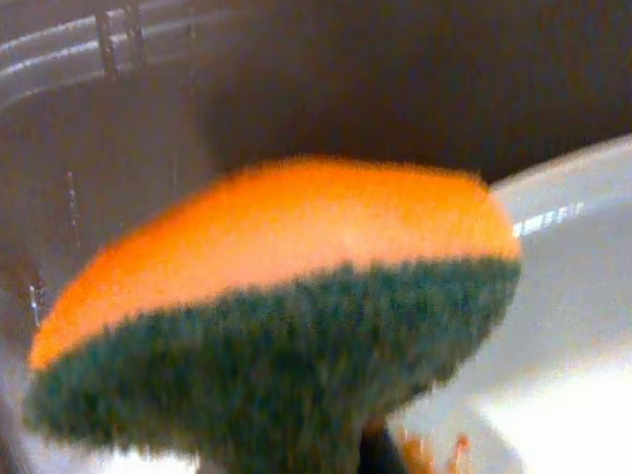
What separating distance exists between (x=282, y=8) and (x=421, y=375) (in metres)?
0.063

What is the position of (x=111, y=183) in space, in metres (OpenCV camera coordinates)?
(-0.038, -0.010, 0.100)

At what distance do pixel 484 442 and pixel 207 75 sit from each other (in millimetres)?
84

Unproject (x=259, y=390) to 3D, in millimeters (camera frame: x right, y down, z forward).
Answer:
(-7, 19, 66)

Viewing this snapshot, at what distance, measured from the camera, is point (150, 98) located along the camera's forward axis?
0.313 ft

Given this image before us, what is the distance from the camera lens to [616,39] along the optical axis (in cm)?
8.2

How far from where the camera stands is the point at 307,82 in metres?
0.091

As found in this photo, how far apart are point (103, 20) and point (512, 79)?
0.232 feet

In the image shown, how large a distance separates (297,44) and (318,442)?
63 millimetres

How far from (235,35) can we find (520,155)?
0.053 metres

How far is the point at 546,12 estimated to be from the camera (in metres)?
0.083

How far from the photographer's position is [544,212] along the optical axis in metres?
0.090

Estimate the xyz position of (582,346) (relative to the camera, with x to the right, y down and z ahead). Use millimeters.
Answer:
(49, 20, 96)

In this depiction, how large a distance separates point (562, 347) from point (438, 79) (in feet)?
0.176

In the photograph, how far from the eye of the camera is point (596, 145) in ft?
0.285

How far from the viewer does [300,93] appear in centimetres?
9.1

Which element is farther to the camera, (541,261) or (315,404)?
(541,261)

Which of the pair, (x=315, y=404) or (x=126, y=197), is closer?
(x=315, y=404)

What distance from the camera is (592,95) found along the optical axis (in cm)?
8.5

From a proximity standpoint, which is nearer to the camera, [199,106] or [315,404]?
[315,404]

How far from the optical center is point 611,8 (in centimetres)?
8.1
